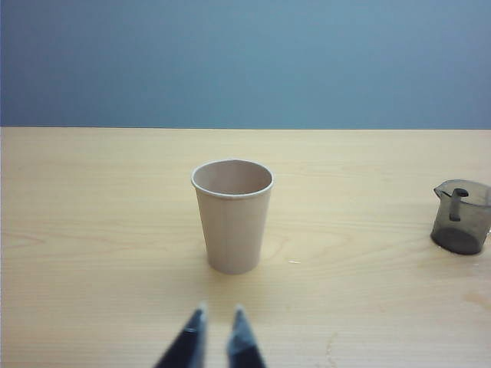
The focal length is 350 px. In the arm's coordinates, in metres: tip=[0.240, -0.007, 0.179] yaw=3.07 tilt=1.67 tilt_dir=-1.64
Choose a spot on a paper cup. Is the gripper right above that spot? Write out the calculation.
Paper cup: at (233, 215)
Going straight down, the gripper lands: below the picture
Gap right in the picture ≈ -0.009 m
Gap up in the picture ≈ 0.188 m
Picture right, in the arm's axes = (cos(yaw), sin(yaw)) = (cos(3.07), sin(3.07)) = (-0.997, 0.072)
Picture up, in the arm's axes = (-sin(yaw), cos(yaw)) = (-0.072, -0.997)
Move = gap right * picture right + gap up * picture up = -0.009 * (-0.997, 0.072) + 0.188 * (-0.072, -0.997) = (-0.005, -0.188) m
Goal = tip + move = (0.240, -0.007) + (-0.005, -0.188) = (0.235, -0.195) m
Distance to move = sqrt((-0.005)^2 + (-0.188)^2) = 0.188 m
Lined up (within 0.02 m)? 0.188 >= 0.02, so no
